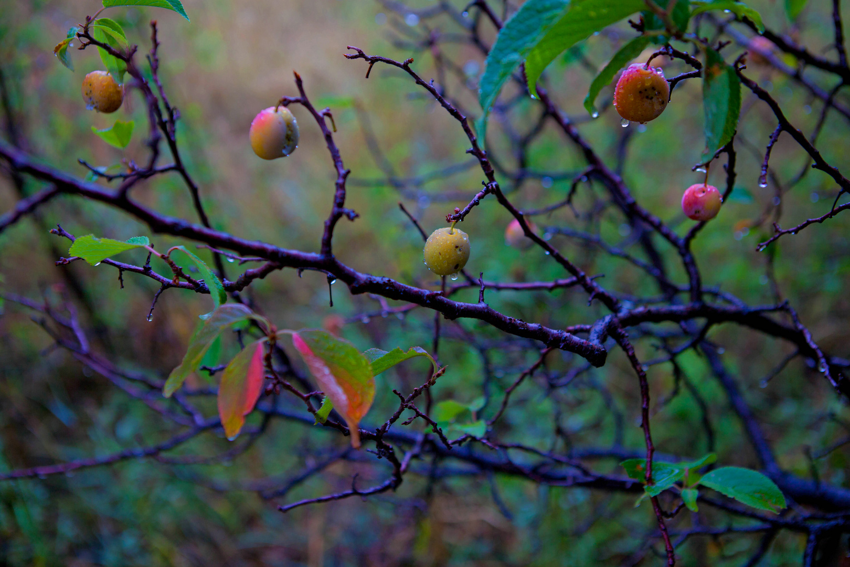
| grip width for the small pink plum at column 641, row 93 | 1.0 inches |
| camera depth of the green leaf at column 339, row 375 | 8.4 inches |
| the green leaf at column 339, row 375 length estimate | 1.8 inches |
